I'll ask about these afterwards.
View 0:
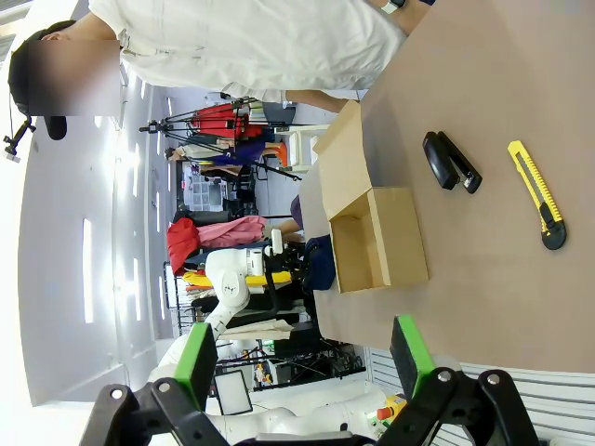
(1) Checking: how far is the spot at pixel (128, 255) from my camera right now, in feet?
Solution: roughly 15.9 ft
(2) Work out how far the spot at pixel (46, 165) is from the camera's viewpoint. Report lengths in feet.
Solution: roughly 7.2 ft
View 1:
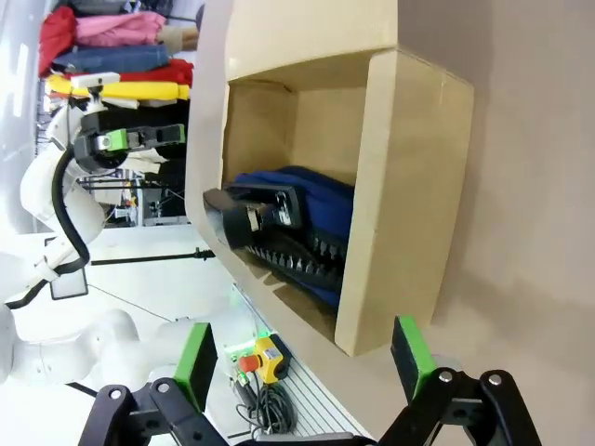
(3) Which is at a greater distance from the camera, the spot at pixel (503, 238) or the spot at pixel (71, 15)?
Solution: the spot at pixel (71, 15)
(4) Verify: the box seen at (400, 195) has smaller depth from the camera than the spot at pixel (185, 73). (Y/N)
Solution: Y
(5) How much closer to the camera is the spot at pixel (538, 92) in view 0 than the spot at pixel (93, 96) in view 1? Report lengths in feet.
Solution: 0.3 ft
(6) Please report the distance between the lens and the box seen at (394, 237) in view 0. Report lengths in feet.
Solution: roughly 1.9 ft
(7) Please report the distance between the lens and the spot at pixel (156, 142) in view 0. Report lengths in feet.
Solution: roughly 18.9 ft
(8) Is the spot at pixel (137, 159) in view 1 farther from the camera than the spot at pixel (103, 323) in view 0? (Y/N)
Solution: N
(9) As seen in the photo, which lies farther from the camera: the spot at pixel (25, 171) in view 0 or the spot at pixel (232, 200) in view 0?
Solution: the spot at pixel (232, 200) in view 0
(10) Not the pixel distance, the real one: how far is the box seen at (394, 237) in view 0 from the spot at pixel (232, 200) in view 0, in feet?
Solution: roughly 20.5 ft
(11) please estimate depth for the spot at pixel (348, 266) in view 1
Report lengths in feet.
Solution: roughly 0.6 ft
